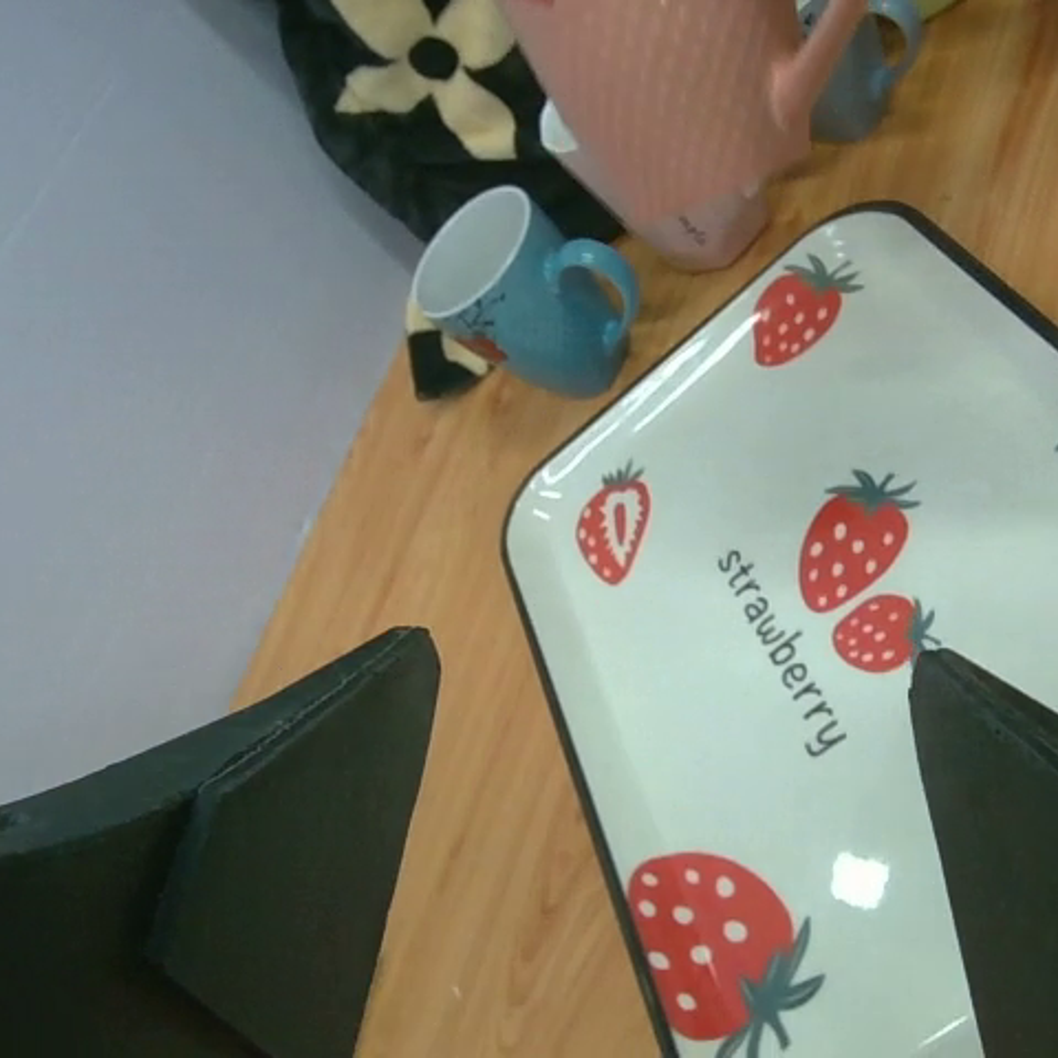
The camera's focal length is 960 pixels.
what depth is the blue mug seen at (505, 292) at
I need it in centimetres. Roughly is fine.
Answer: Approximately 46 centimetres.
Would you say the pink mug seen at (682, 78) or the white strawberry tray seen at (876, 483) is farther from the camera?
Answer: The white strawberry tray is farther.
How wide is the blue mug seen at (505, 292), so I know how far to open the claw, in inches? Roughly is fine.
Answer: Somewhere near 3 inches.
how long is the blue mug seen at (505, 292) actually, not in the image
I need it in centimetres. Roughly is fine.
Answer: around 12 centimetres
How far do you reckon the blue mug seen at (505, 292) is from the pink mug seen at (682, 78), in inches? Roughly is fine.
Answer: Just about 10 inches.
